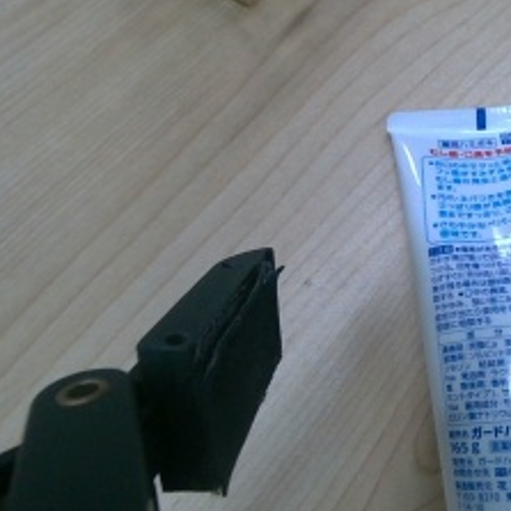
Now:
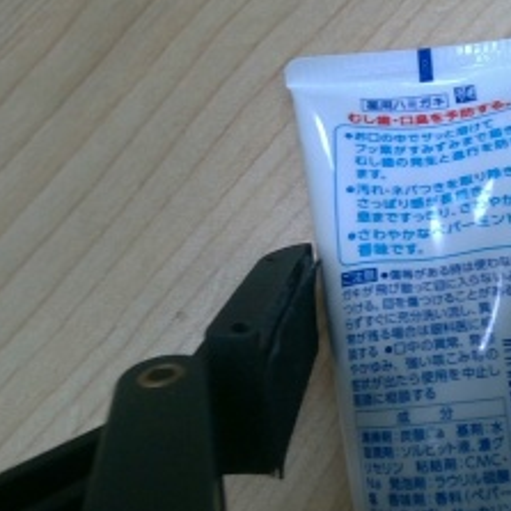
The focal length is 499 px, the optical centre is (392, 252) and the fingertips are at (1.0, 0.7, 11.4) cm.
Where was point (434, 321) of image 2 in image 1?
[489, 277]
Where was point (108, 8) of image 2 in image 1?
[266, 77]
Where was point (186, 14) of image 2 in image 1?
[318, 82]
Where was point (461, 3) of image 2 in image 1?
[504, 78]
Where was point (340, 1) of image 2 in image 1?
[422, 75]
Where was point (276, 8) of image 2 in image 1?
[378, 79]
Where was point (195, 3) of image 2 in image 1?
[324, 75]
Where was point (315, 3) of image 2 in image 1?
[405, 76]
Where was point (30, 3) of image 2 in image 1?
[216, 74]
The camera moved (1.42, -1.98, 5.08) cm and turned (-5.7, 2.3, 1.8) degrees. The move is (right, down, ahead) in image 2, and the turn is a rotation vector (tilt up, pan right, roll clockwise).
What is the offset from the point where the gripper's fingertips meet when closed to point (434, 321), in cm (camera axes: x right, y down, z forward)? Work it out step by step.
In image 1: (489, 277)
Lens distortion: small
Corrected for the turn = (489, 277) rotated by (5.7, -2.3, -1.8) degrees = (468, 225)
Shift in y = 225 − 321 = -96 px
Pixels from centre = 225 − 252 = -27 px
Depth = (focal length × move down − pixels from centre × move ahead) / shift = (499 × (-1.98) − (-27) × 5.08) / (-96) = (-988.02 − (-137.16)) / (-96) = -850.86 / (-96) = 8.9 cm
Right of the camera = (x − centre x) × depth / focal length = (434 − 392) × 8.9 / 499 = 0.7 cm
Down from the camera = (y − centre y) × depth / focal length = (321 − 252) × 8.9 / 499 = 1.2 cm
From the fingertips = (right, down, depth) − fingertips = (0.7, 1.2, 8.9) − (1.0, 0.7, 11.4) = (-0.3, 0.5, -2.5) cm
Between the fingers? maybe
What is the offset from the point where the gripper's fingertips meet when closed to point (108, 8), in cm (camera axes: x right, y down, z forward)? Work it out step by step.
In image 1: (266, 77)
Lens distortion: small
Corrected for the turn = (266, 77) rotated by (5.7, -2.3, -1.8) degrees = (232, 21)
Shift in x = 232 − 108 = 124 px
Pixels from centre = 232 − 392 = -160 px
Depth = (focal length × move right − pixels from centre × move ahead) / shift = (499 × 1.42 − (-160) × 5.08) / 124 = (708.58 − (-812.8)) / 124 = 1521.38 / 124 = 12.3 cm
Right of the camera = (x − centre x) × depth / focal length = (108 − 392) × 12.3 / 499 = -7.0 cm
Down from the camera = (y − centre y) × depth / focal length = (8 − 252) × 12.3 / 499 = -6.0 cm
From the fingertips = (right, down, depth) − fingertips = (-7.0, -6.0, 12.3) − (1.0, 0.7, 11.4) = (-8.0, -6.7, 0.9) cm
Between the fingers? no
